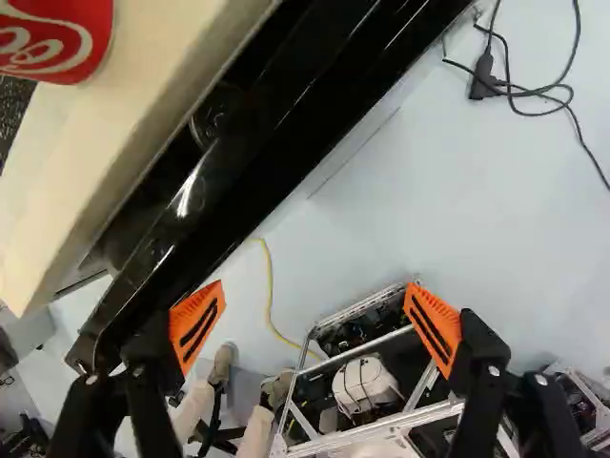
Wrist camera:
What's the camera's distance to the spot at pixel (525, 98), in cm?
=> 69.6
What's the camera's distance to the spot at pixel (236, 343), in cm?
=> 122.8
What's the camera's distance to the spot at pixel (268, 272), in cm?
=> 103.8
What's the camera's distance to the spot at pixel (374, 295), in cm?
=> 94.9
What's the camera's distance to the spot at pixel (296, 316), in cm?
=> 110.0
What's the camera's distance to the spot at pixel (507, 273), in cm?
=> 88.2
